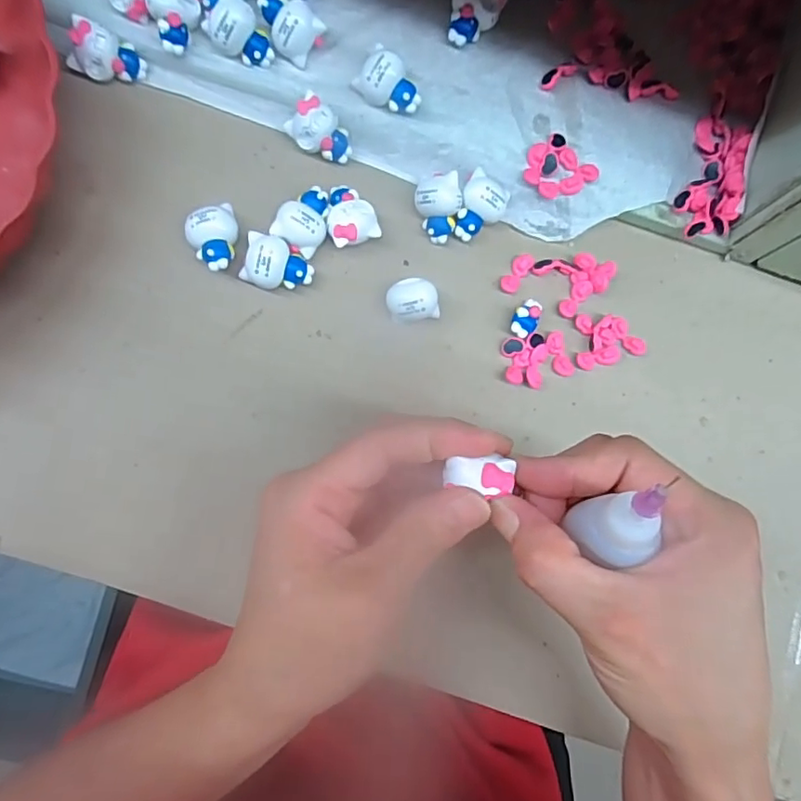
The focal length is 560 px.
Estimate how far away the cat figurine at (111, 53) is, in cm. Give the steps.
Opposite edges: (68, 34), (146, 73)
True size ≈ 4.5 cm
Size in the image = sqrt((146 - 68)^2 + (73 - 34)^2) = 87 px
Distance = focal length * true size / size in the image = 560 * 4.5 / 87 = 29.0 cm
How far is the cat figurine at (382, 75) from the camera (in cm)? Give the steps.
Opposite edges: (362, 66), (421, 103)
True size ≈ 3.6 cm
Size in the image = sqrt((421 - 362)^2 + (103 - 66)^2) = 70 px
Distance = focal length * true size / size in the image = 560 * 3.6 / 70 = 28.8 cm
